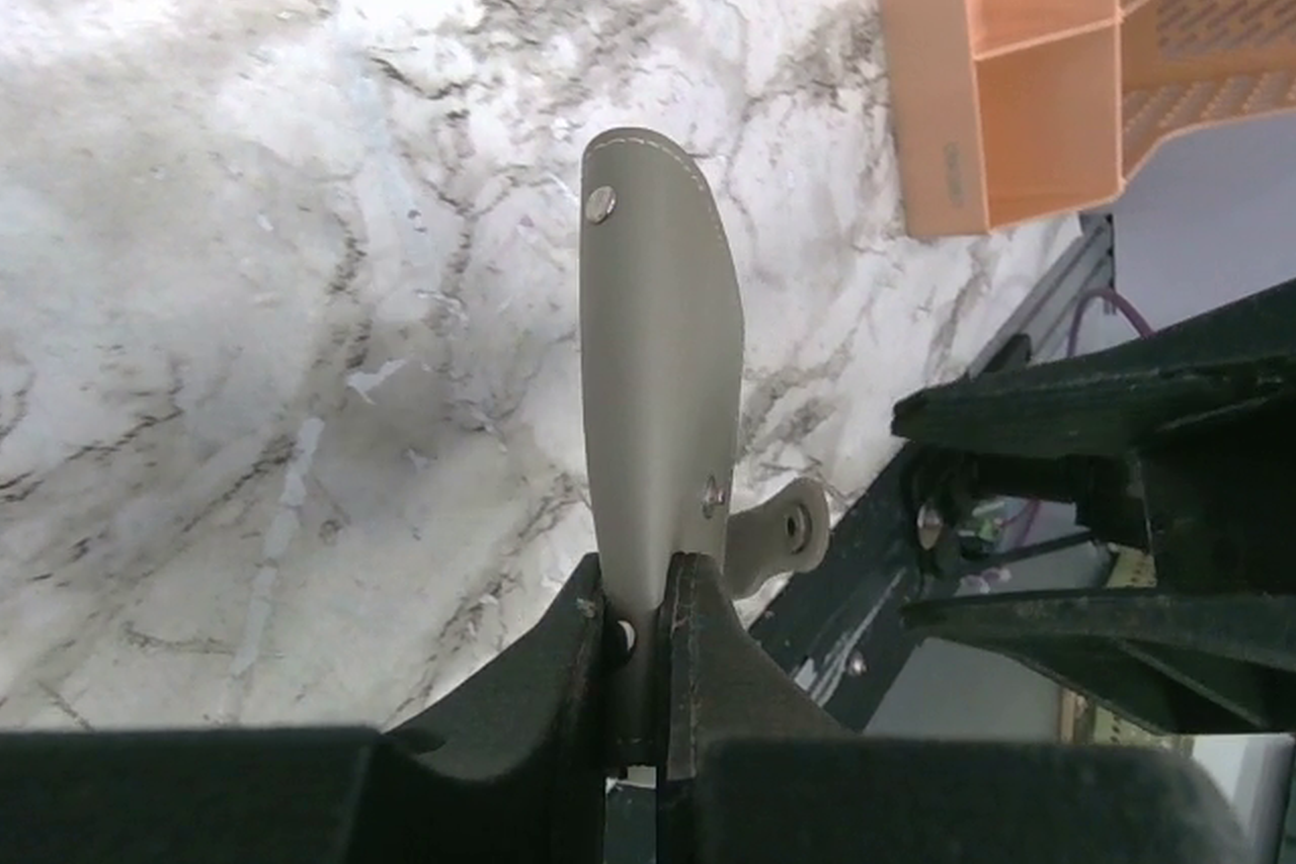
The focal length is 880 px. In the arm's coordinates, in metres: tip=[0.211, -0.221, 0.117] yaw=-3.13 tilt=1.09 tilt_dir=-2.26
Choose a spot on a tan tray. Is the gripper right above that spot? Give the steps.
Tan tray: pixel (1058, 63)
Where the gripper would land: (313, 503)
Offset right in the picture ≈ 0.350 m
Offset up in the picture ≈ 0.175 m
Picture right, in the arm's axes = (cos(yaw), sin(yaw)) = (cos(-3.13), sin(-3.13)) = (-1.000, -0.012)
Picture up, in the arm's axes = (-sin(yaw), cos(yaw)) = (0.012, -1.000)
Move = offset right · picture right + offset up · picture up = 0.350 · (-1.000, -0.012) + 0.175 · (0.012, -1.000) = (-0.348, -0.179) m
New position = tip + move = (0.211, -0.221) + (-0.348, -0.179) = (-0.137, -0.400) m
Length of the move = √((-0.348)² + (-0.179)²) = 0.391 m
Lined up (within 0.02 m)? 0.391 ≥ 0.02, so no
